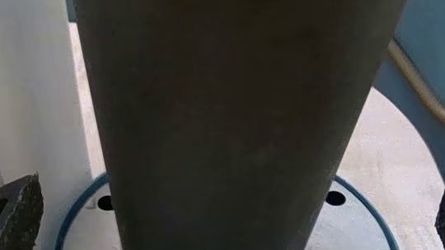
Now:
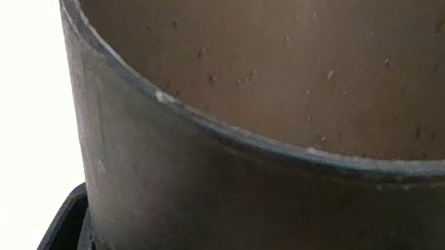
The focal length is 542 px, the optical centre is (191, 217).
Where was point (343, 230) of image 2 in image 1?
on the gripper
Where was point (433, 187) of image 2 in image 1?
on the gripper
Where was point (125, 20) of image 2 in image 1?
out of view
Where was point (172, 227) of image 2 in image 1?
on the gripper
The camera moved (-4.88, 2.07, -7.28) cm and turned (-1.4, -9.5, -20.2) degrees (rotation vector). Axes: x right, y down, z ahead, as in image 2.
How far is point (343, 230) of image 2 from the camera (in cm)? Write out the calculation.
Same point in image 1: it moves with the camera, so can't triangulate
Depth: about 7.7 cm
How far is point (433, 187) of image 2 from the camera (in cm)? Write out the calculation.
Same point in image 1: it moves with the camera, so can't triangulate
Depth: about 7.1 cm
